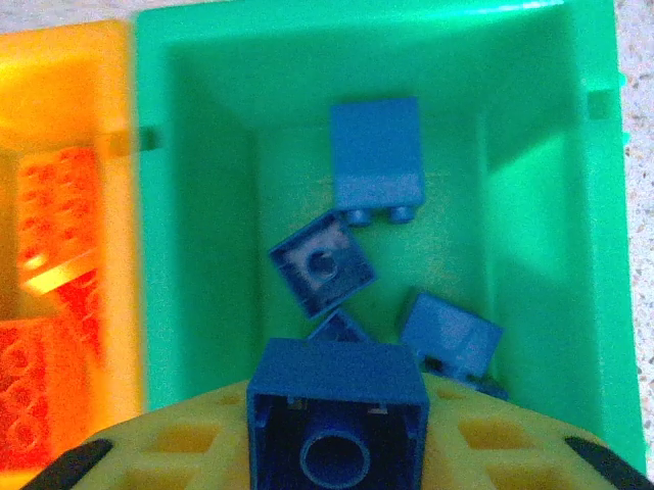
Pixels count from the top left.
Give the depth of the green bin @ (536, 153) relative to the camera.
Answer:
roughly 0.116 m
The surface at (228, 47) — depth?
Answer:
roughly 0.108 m
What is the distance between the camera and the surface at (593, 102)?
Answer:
roughly 0.093 m
